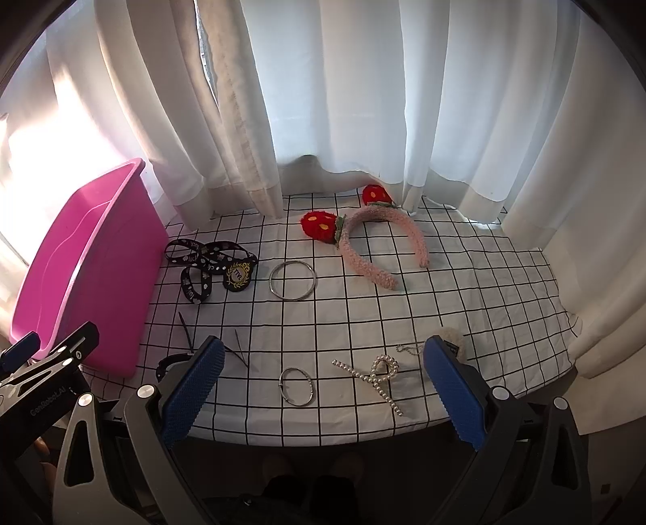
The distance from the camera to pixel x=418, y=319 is 34.4 cm.
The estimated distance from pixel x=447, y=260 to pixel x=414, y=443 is 86.9 cm.
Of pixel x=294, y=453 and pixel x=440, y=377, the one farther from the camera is pixel x=294, y=453.
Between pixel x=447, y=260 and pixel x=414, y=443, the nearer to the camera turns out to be pixel x=447, y=260.
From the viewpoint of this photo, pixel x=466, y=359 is 30.4 cm away.
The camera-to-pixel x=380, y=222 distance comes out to 44.9 cm.
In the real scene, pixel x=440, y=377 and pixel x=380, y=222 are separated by 38.9 cm, point to point.
